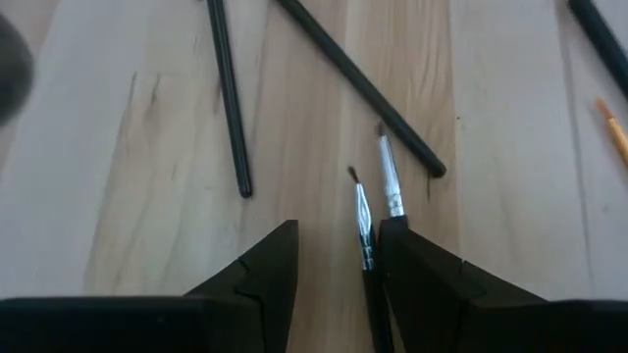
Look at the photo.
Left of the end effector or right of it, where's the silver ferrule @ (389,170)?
right
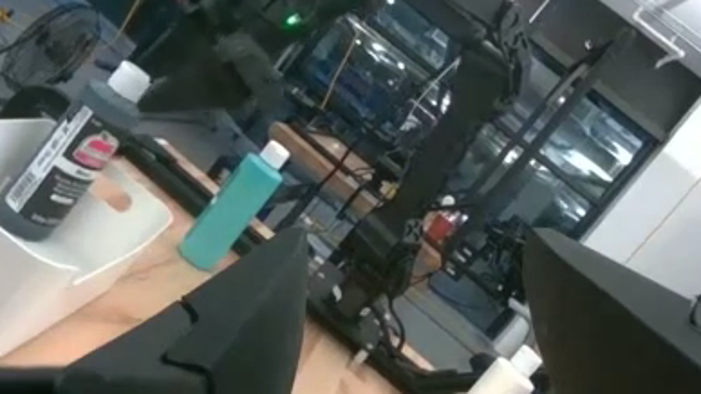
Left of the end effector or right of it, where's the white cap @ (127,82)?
left
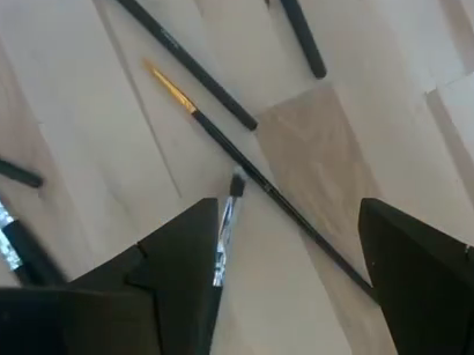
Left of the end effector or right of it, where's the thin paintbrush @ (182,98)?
left
